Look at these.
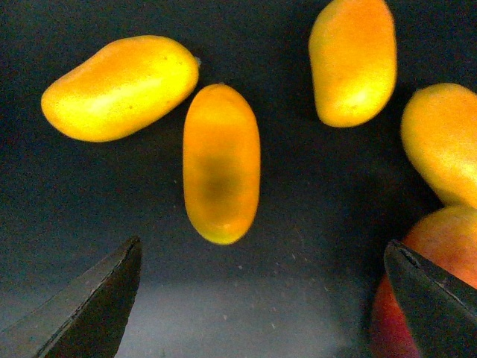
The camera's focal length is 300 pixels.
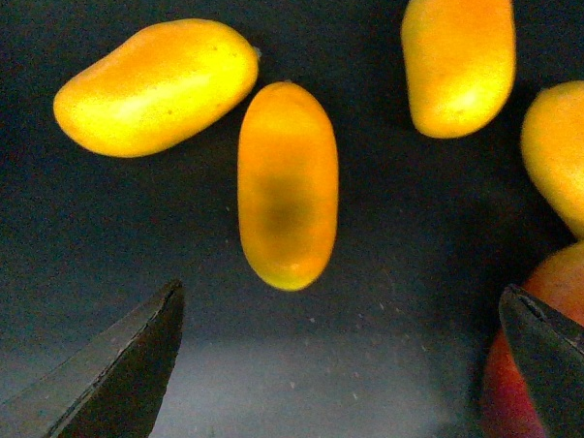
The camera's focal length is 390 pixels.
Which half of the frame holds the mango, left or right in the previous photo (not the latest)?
left

